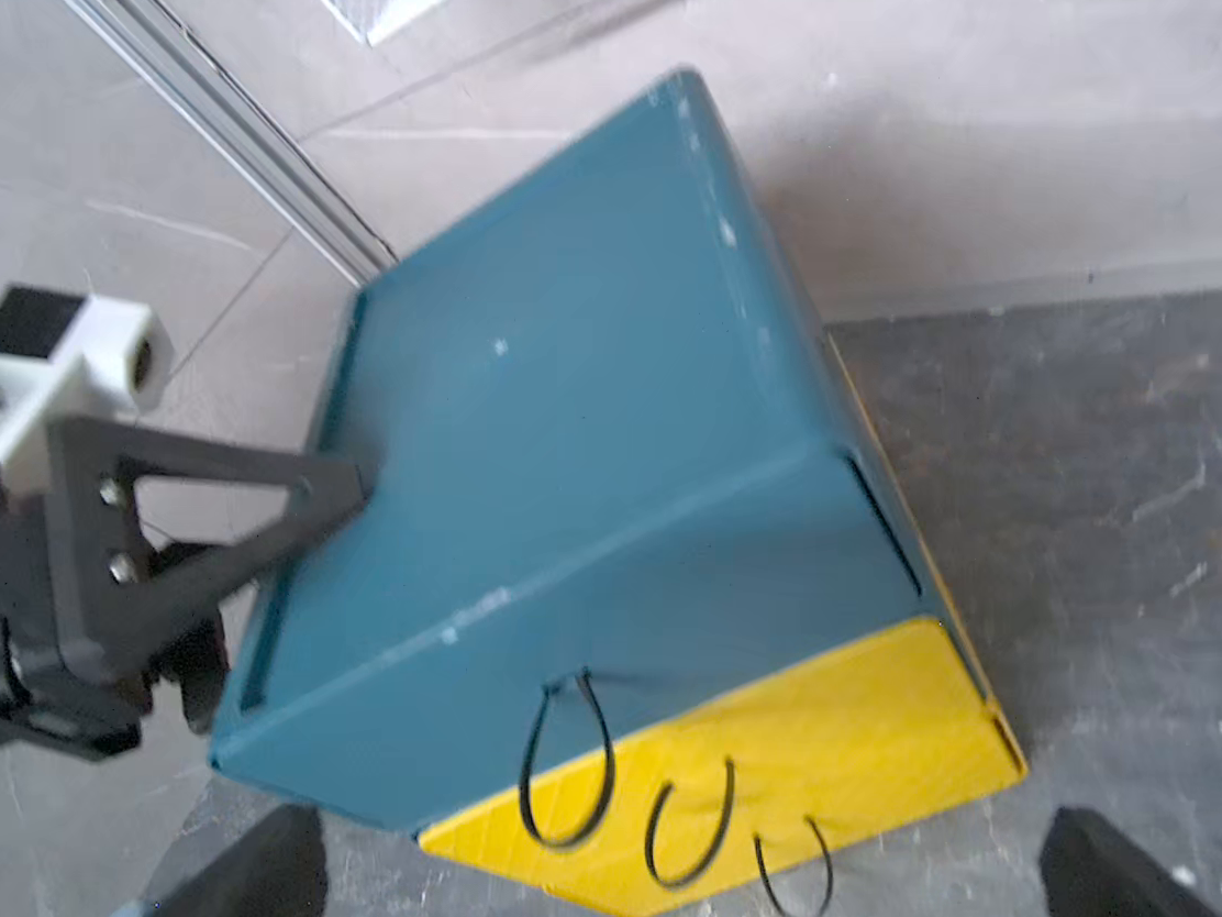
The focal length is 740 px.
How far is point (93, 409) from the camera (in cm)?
25.5
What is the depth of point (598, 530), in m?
0.17
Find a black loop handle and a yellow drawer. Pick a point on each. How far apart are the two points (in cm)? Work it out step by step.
Black loop handle: pixel (582, 678), depth ~ 19.3 cm
Yellow drawer: pixel (868, 738), depth ~ 24.3 cm
Difference in the image plane ~ 9.3 cm
Depth difference = 24.3 - 19.3 = 5.0 cm
Total distance = sqrt(difference in the image plane**2 + depth difference**2) = sqrt(9.3**2 + 5.0**2) = 10.6 cm
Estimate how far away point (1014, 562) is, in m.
0.35
